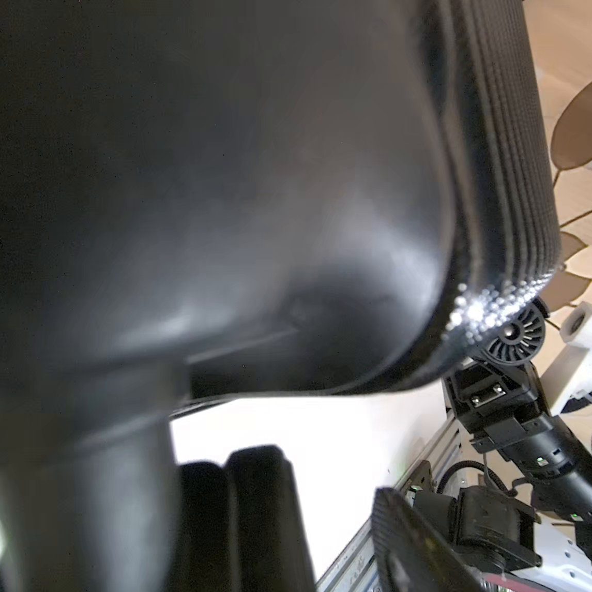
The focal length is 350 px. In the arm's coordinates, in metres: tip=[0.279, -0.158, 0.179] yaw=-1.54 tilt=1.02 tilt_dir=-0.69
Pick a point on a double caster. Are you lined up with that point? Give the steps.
Double caster: pixel (231, 536)
Spot straight below the gripper: (255, 504)
Offset right in the image ≈ -0.029 m
Offset up in the image ≈ 0.005 m (measured in the arm's xy plane; from this camera angle, the point appears below the landing spot)
Image right, in the arm's axes = (cos(yaw), sin(yaw)) = (cos(-1.54), sin(-1.54)) = (0.031, -1.000)
Image up, in the arm's axes = (-sin(yaw), cos(yaw)) = (1.000, 0.031)
Move = offset right · image right + offset up · image up = -0.029 · (0.031, -1.000) + 0.005 · (1.000, 0.031) = (0.004, 0.029) m
New position = tip + move = (0.279, -0.158) + (0.004, 0.029) = (0.283, -0.129) m
Length of the move = √(0.004² + 0.029²) = 0.029 m
Lined up (within 0.02 m)? 0.029 ≥ 0.02, so no
